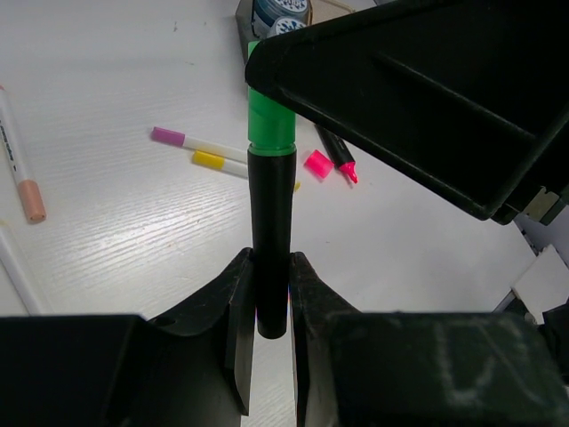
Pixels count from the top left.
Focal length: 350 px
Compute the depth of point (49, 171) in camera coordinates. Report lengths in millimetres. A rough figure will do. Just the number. 286
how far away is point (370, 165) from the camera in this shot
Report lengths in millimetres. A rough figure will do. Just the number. 485
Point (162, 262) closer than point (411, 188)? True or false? True.
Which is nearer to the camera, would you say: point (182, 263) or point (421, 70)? point (421, 70)
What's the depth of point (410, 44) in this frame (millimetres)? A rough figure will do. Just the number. 93
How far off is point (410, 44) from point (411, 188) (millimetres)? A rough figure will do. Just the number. 445
